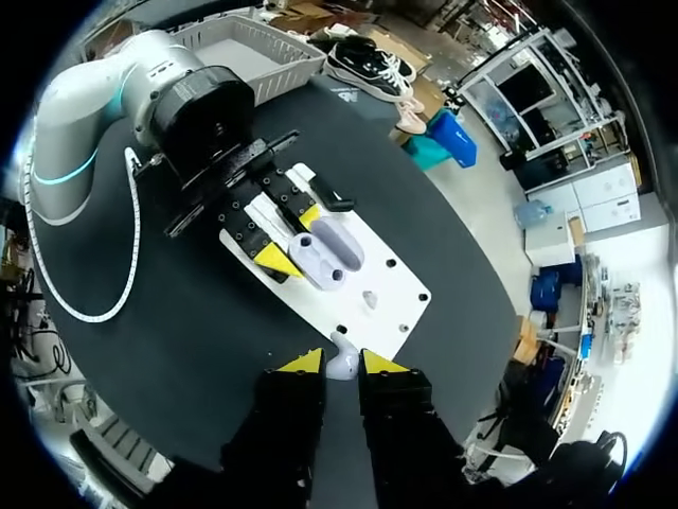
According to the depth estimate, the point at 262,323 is 26.3 centimetres from the camera.
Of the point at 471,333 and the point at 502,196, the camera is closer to the point at 471,333.
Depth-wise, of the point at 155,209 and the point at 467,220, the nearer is the point at 155,209.
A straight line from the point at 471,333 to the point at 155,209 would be 60.0 centimetres long.
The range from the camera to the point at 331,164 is 32.5 centimetres.
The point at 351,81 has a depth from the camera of 50.2 centimetres.
